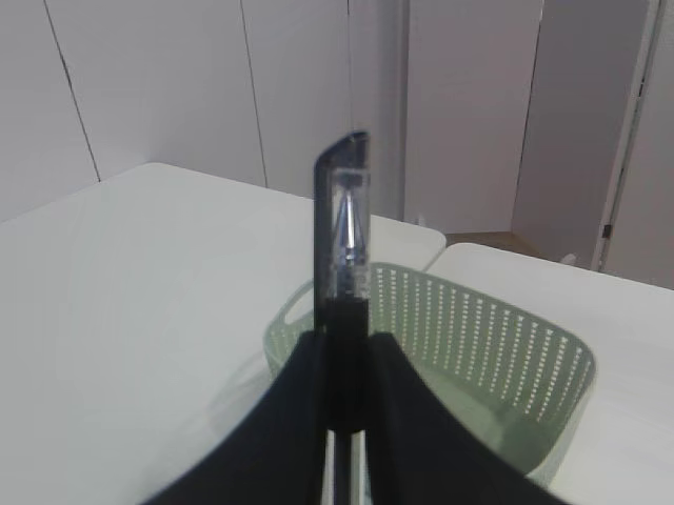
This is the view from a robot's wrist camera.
| sensor-to-pen at (342, 233) distance (centimetres) | 11 |
| distance from camera to the spot at (15, 370) (centimetres) | 49 |
| which farther the spot at (390, 204) vs the spot at (93, 402) | spot at (390, 204) |
| nearer the camera, the spot at (503, 82) or the spot at (65, 271) | spot at (65, 271) |
| farther from camera (the spot at (379, 175) vs the spot at (213, 46)) | spot at (379, 175) |
